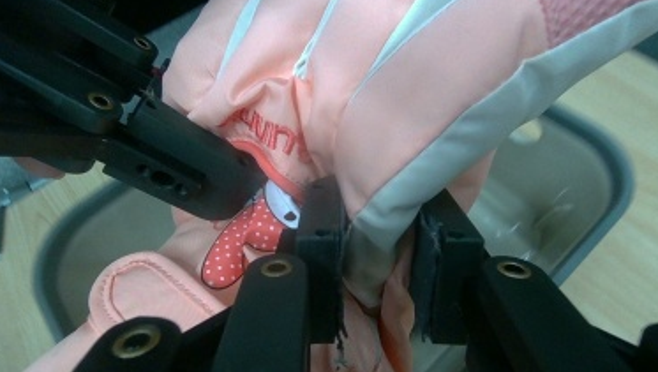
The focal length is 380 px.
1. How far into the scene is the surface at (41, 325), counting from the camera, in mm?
268 mm.
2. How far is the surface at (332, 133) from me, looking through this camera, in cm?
8.7 cm.
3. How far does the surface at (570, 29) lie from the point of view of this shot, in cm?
6.2 cm.
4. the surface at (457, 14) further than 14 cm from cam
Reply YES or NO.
NO.
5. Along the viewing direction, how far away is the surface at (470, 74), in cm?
6.9 cm.
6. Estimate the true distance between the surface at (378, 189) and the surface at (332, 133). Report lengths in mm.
18 mm.
